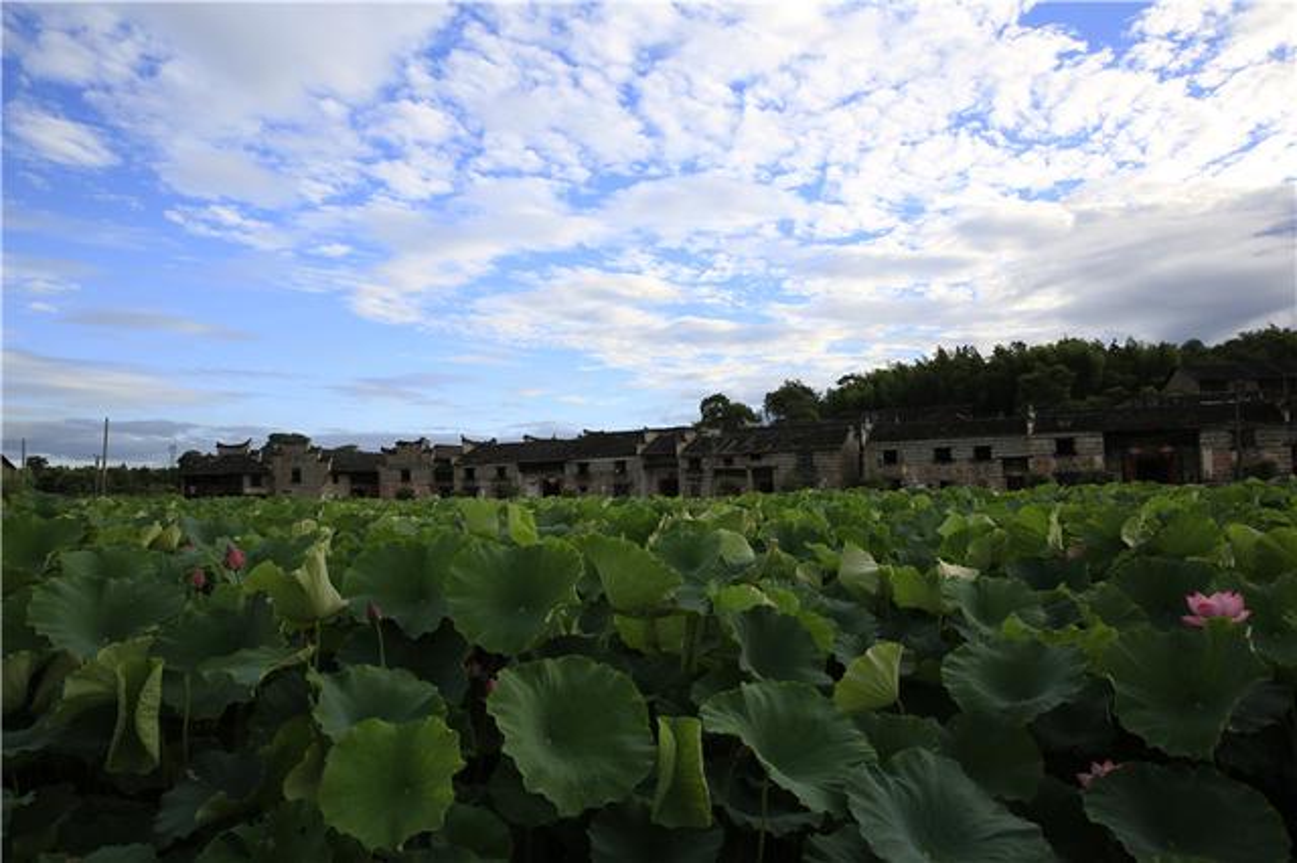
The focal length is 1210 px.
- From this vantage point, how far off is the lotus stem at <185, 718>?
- roughly 365 cm
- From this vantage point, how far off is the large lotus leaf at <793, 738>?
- roughly 363 cm
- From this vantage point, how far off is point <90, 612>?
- roughly 370 cm
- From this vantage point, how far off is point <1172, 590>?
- roughly 376 cm
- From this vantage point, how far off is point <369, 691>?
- roughly 363 cm
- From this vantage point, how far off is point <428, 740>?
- roughly 359 cm
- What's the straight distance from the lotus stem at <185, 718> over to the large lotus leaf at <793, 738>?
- roughly 183 cm
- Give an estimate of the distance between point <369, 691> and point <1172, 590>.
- roughly 249 cm
